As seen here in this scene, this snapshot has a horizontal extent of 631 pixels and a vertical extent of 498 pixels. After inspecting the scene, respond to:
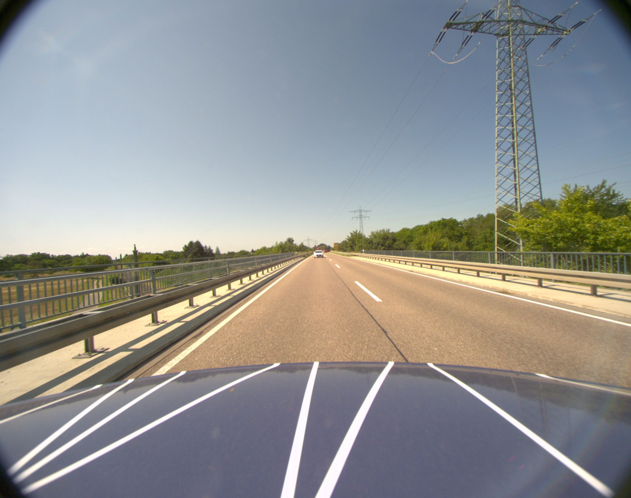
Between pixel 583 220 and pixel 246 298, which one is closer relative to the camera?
pixel 246 298

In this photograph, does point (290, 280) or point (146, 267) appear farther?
point (290, 280)

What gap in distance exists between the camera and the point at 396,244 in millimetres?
52131

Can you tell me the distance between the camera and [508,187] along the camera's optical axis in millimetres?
26434

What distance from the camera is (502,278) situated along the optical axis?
325 inches

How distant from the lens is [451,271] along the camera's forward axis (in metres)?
12.2

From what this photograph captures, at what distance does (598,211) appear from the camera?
27496 millimetres

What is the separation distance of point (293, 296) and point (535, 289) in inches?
307

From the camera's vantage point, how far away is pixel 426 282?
9761mm

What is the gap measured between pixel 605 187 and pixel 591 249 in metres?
32.4

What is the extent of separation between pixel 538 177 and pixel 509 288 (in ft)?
84.5

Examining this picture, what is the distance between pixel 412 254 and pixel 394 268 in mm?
3408

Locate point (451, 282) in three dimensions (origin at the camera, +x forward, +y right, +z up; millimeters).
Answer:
(9523, 5803, -1337)

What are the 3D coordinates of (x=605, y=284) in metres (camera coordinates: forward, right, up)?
(5.08, 6.61, -0.76)

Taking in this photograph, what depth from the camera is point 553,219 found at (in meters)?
9.94

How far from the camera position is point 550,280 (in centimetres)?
619

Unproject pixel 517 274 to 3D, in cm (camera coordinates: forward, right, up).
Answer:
(724, 657, -76)

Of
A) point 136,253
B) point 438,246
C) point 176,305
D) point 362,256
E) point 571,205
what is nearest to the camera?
point 176,305

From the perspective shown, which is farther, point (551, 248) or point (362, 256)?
point (362, 256)

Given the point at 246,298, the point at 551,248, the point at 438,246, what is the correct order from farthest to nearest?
the point at 438,246, the point at 551,248, the point at 246,298

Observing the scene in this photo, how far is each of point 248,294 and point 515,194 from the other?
33118mm

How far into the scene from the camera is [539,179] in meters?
23.9

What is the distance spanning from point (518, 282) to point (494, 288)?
132 cm
